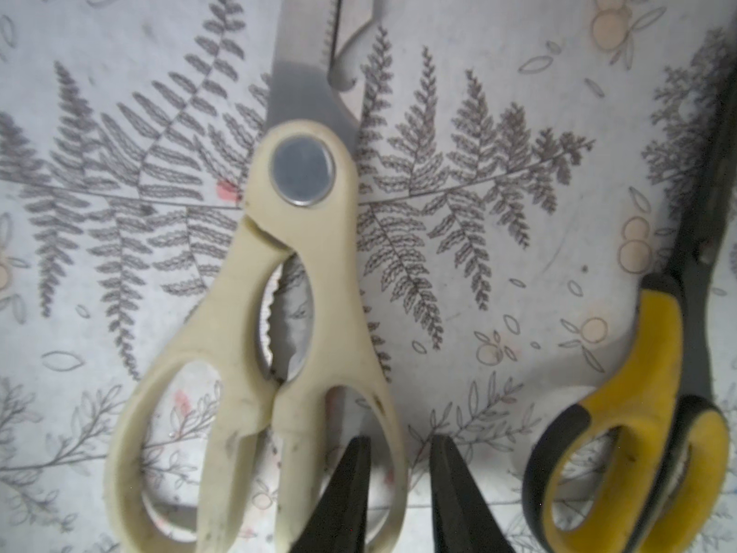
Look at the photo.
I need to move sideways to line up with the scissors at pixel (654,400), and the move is 73 mm right.
